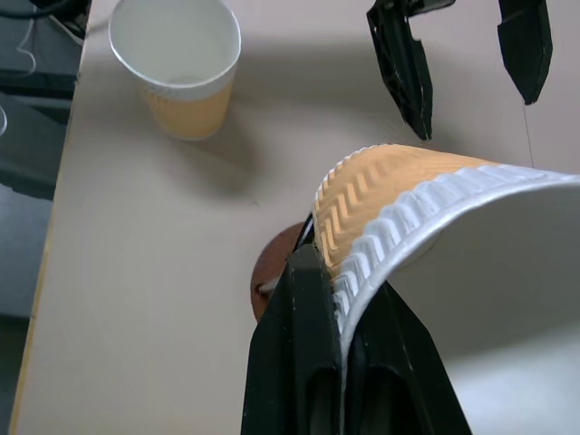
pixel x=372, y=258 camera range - 6.6 cm.
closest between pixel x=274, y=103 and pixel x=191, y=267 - Pixel x=191, y=267.
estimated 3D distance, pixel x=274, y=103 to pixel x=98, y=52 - 14.6 cm.
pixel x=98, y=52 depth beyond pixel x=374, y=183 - 19.6 cm.
